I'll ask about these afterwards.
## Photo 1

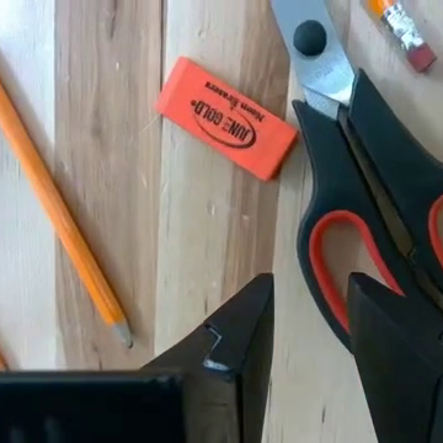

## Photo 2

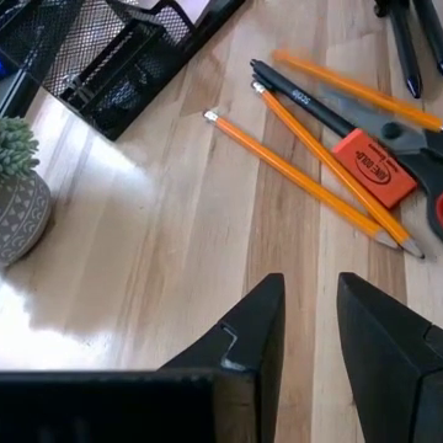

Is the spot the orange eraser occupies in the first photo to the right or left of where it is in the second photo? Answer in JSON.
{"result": "left"}
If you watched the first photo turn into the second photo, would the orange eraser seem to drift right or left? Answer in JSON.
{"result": "right"}
